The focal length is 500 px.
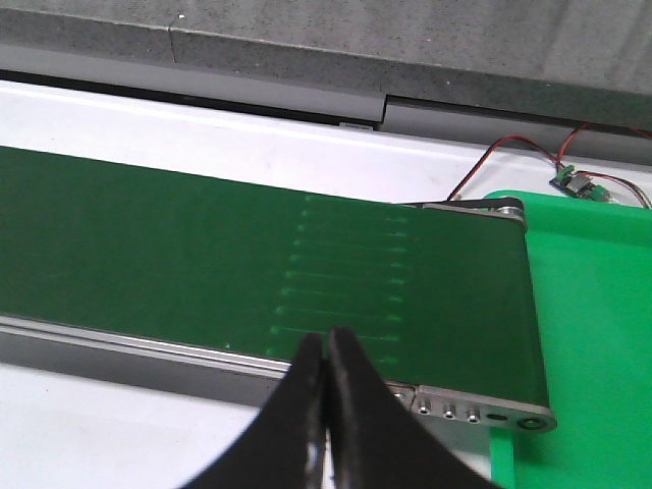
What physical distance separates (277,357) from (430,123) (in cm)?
35.8

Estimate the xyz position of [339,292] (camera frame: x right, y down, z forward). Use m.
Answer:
(0.012, 0.040, 0.335)

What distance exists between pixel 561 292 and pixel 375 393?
39.3 centimetres

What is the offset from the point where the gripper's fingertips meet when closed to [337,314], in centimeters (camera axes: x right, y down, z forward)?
(0.7, 2.1, 20.7)

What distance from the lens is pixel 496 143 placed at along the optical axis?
522 mm

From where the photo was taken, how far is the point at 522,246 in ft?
1.22

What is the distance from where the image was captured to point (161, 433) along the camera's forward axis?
1.101ft

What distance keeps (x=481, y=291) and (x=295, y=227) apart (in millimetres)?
138

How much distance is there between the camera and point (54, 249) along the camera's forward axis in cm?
34.6

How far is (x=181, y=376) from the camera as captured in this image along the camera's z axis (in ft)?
1.09

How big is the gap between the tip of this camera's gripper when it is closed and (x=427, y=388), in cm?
19.4

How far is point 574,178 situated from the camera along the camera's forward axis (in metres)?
0.52

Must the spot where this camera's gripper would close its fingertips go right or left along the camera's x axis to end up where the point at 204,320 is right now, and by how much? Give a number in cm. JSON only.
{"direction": "left", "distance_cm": 7.7}

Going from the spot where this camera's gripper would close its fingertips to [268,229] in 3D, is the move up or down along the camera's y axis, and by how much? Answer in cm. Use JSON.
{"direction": "up", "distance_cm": 3.4}

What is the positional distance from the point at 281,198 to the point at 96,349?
0.17 meters

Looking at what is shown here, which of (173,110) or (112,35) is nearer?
(112,35)

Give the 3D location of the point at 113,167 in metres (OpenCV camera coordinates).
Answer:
(-0.167, -0.052, 0.403)

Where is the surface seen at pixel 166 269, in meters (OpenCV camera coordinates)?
(-0.105, 0.025, 0.340)

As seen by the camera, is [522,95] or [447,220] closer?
[447,220]

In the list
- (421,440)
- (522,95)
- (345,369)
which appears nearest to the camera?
(421,440)

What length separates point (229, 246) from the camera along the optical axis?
1.170 feet

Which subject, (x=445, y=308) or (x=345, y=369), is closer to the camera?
(x=345, y=369)

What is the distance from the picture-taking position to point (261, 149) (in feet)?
1.77

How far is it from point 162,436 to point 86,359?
72 mm

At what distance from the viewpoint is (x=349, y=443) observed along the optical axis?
7.2 centimetres

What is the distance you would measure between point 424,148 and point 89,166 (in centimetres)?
33.7

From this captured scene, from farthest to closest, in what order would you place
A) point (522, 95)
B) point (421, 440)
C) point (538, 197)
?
point (522, 95) > point (538, 197) > point (421, 440)
